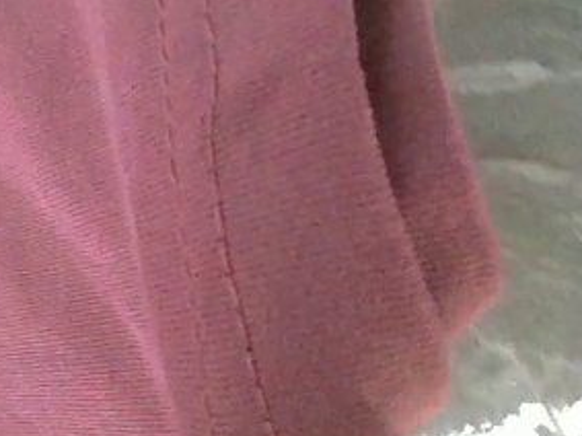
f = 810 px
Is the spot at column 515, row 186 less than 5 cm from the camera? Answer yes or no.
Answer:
No.
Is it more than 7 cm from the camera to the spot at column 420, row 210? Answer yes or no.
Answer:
Yes.
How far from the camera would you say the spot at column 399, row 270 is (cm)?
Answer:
9.1 cm.
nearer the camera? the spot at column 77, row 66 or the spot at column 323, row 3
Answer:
The spot at column 323, row 3.
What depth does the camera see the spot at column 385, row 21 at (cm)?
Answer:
10.2 cm.
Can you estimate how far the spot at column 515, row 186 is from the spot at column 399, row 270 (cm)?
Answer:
2.7 cm.
